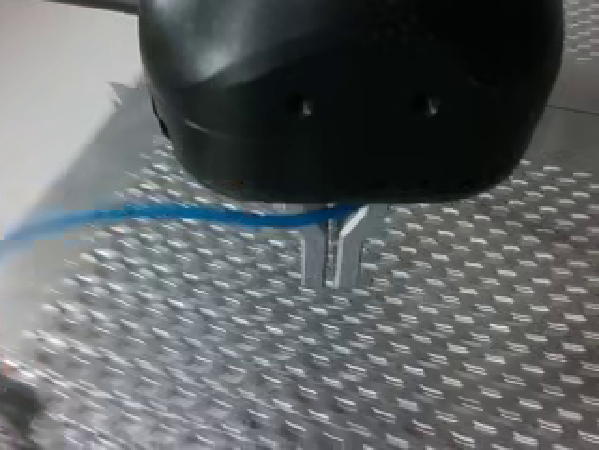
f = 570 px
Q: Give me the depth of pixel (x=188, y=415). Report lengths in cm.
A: 29.2 cm
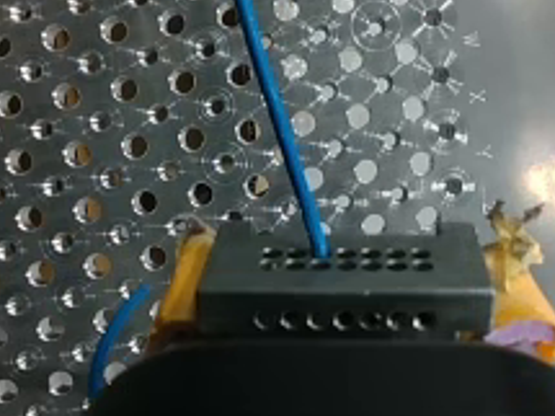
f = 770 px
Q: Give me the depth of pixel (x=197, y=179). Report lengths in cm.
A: 29.4 cm
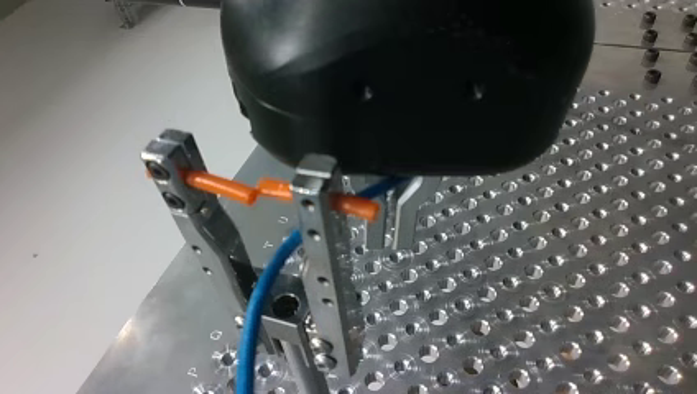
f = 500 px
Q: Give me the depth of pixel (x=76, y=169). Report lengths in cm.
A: 153.3 cm
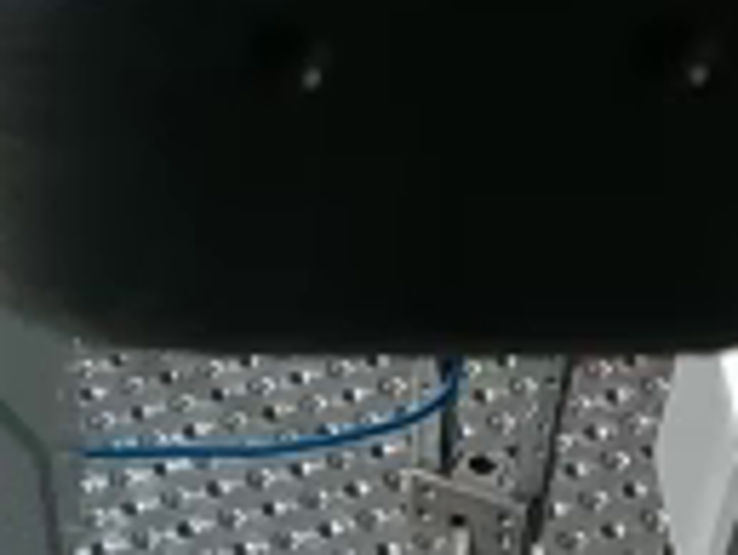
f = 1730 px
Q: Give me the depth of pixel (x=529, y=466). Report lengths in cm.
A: 40.6 cm
